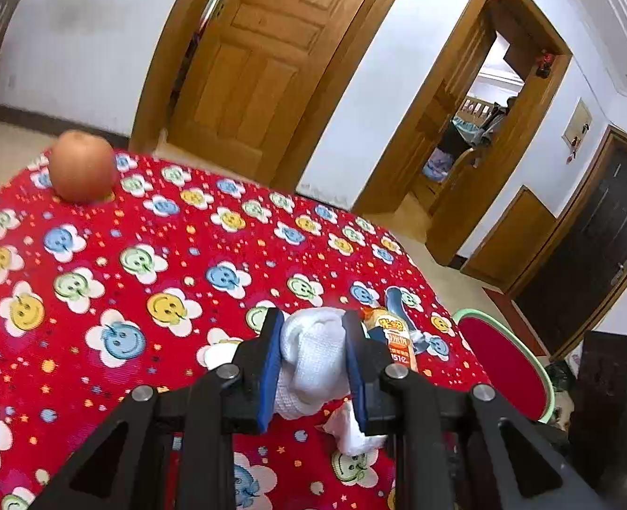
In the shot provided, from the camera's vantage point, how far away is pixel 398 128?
1416mm

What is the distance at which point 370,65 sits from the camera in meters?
1.188

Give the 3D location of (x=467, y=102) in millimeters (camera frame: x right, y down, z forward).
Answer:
(2246, -2199, 3353)

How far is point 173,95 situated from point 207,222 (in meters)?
1.794

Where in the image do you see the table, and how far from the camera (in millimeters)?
(86,289), 151 millimeters

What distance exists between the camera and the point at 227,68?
1.378m

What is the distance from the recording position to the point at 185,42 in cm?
110.6

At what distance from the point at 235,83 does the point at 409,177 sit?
155.4cm

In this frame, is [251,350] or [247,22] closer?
[251,350]

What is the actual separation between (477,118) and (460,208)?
2019 millimetres

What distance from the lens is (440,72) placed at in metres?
1.221

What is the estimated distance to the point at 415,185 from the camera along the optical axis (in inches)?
136.34

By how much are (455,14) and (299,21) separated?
2.860 ft

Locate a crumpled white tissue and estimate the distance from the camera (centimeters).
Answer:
(309, 366), 10.2 centimeters

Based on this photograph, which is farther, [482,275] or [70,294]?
[482,275]

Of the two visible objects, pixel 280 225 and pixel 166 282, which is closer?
pixel 166 282

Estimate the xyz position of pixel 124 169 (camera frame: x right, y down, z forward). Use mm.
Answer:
(-222, -97, 275)

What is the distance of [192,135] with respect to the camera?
159.8 centimetres

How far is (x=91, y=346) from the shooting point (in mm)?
128
